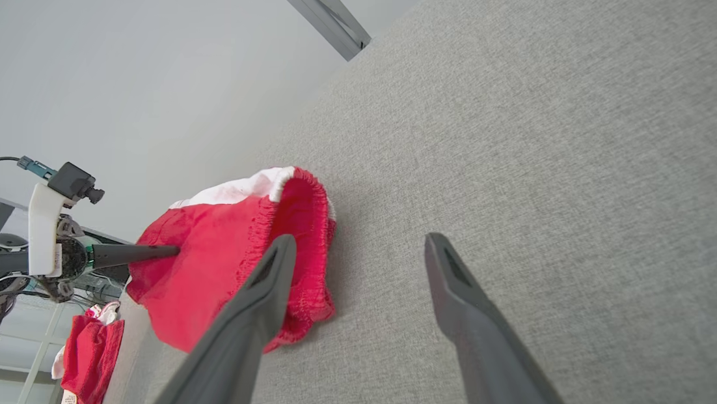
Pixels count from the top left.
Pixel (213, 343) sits 6.6 cm from the camera.
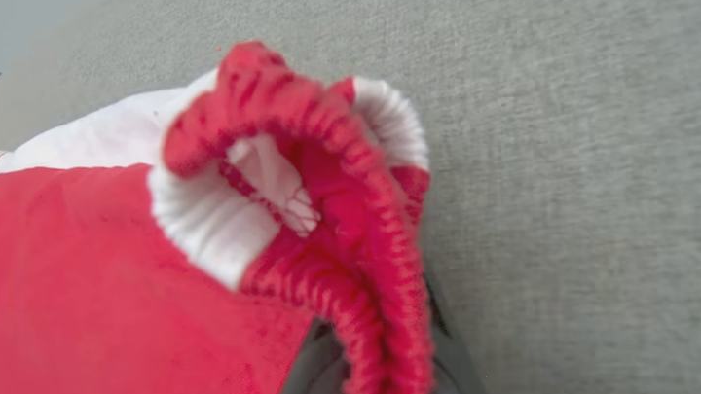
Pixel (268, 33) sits 19.2 cm from the camera.
